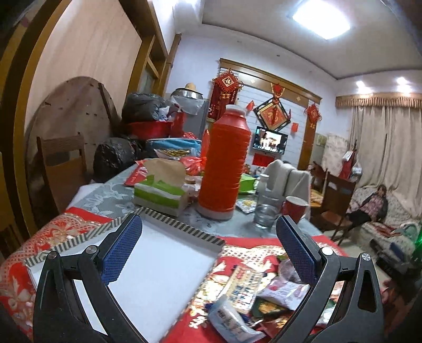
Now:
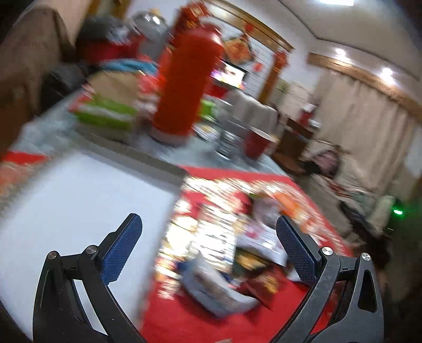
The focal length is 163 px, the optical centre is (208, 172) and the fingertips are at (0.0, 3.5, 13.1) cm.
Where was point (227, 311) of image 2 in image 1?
[238, 341]
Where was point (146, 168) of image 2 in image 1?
[191, 237]
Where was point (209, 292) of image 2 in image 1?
[227, 325]
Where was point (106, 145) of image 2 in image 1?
[158, 217]
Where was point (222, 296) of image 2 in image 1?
[236, 328]
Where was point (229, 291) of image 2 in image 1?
[243, 326]
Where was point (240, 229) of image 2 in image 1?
[265, 284]
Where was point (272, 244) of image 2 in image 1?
[290, 294]
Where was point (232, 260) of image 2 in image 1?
[252, 305]
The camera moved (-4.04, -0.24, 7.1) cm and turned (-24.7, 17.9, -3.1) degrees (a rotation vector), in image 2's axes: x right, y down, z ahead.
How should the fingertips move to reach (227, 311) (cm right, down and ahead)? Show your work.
Match in image 1: (238, 341)
Lens distortion: too large to triangulate
Depth ≈ 11.8 cm
Right of the camera ≈ 1.8 cm
Down from the camera ≈ 14.0 cm
From the fingertips = (right, down, depth) − fingertips = (1.8, 14.0, 11.8) − (0.0, 3.5, 13.1) = (1.8, 10.5, -1.3) cm
Would closing now pinch that exact spot? no
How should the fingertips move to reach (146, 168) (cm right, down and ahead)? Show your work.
Match in image 1: (191, 237)
Lens distortion: small
With the camera's turn undone = (191, 237) rotated by (24.7, -17.9, 3.1) degrees = (137, 163)
Parallax in x = 137 − 146 = -9 px, too small to triangulate
Depth ≈ 28.5 cm
Right of the camera ≈ -11.5 cm
Down from the camera ≈ -0.7 cm
From the fingertips = (right, down, depth) − fingertips = (-11.5, -0.7, 28.5) − (0.0, 3.5, 13.1) = (-11.5, -4.2, 15.4) cm
Would closing now pinch that exact spot? no
